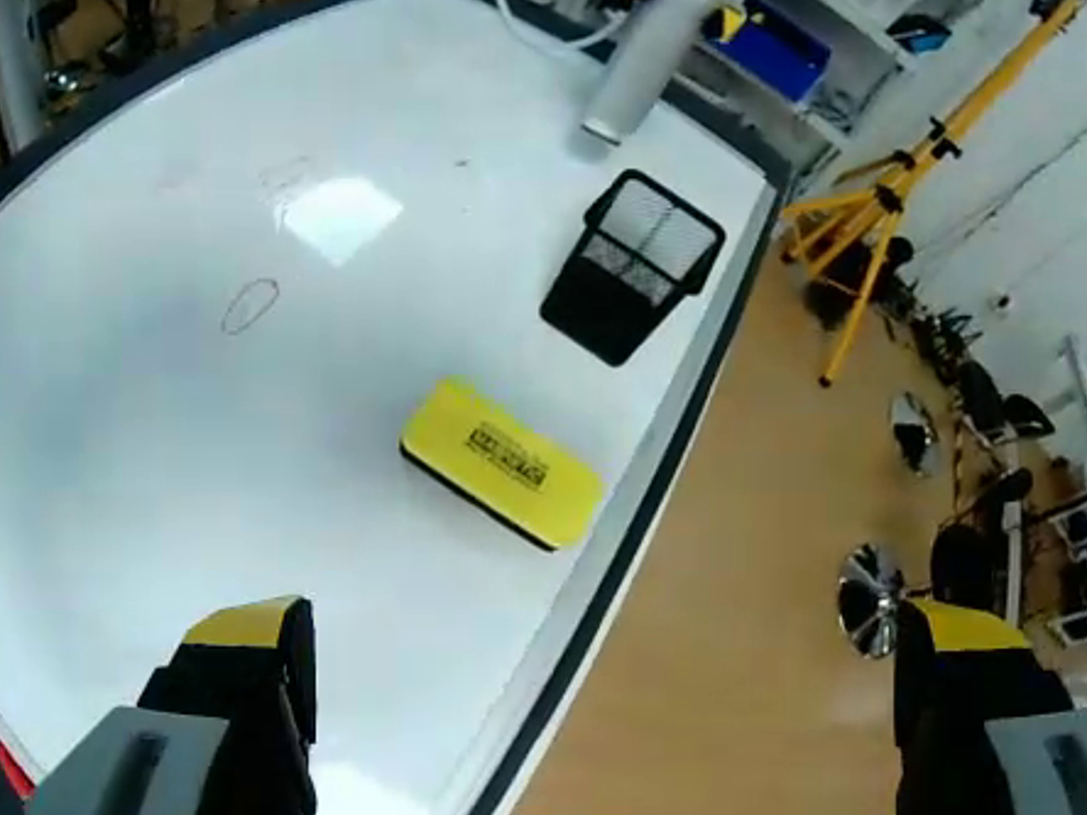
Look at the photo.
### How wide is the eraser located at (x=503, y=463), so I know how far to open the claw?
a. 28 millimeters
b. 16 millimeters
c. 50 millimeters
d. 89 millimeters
c

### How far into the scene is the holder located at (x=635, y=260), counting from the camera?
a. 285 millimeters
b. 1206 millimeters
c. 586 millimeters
a

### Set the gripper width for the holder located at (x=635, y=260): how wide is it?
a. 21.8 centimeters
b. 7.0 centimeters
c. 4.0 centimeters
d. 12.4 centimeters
b

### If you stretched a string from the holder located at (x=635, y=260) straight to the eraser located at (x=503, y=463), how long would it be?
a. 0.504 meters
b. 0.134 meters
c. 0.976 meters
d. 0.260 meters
b

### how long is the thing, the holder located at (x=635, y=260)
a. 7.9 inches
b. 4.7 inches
b

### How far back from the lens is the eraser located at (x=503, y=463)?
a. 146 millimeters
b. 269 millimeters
b

